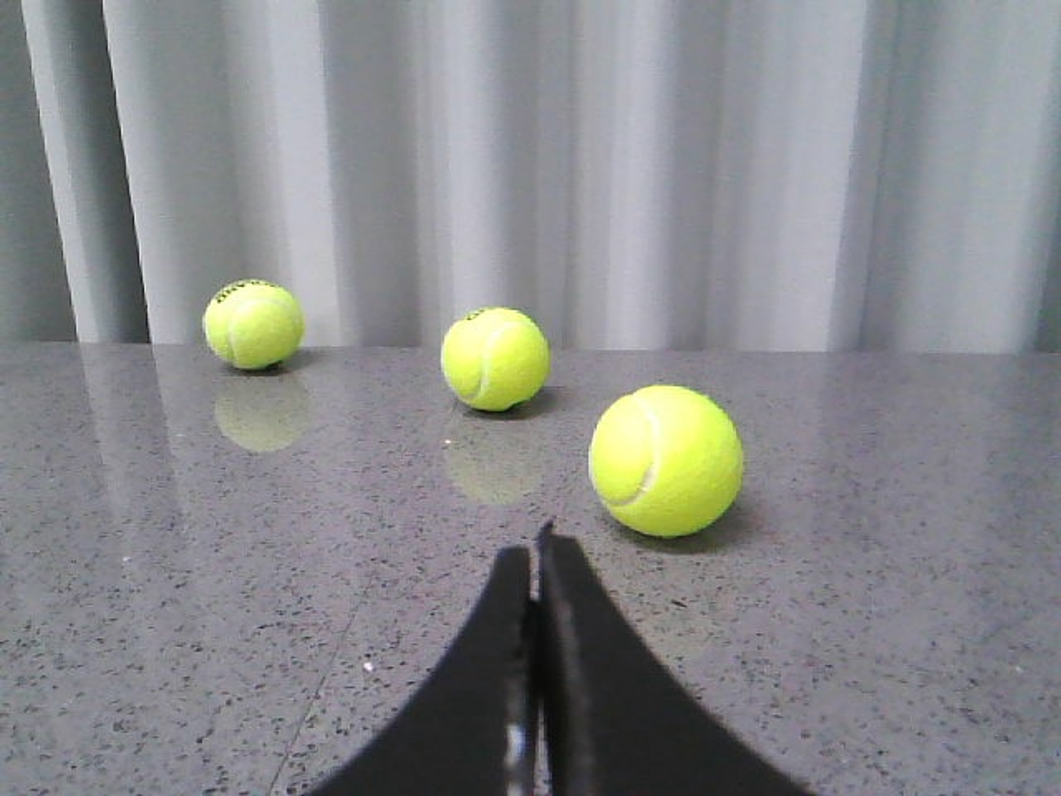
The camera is 172mm above the tabletop.
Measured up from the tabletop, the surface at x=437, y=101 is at 191mm.
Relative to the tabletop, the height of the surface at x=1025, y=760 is 0mm.
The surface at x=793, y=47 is 225mm above the tabletop.
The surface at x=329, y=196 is 121mm above the tabletop.
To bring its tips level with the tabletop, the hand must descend 107mm.
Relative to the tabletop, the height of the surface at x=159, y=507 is 0mm.
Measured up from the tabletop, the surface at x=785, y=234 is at 92mm.
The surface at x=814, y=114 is 180mm above the tabletop.
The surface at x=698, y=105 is 187mm above the tabletop.
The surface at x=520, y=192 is 124mm above the tabletop.
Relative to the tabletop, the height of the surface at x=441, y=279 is 54mm.
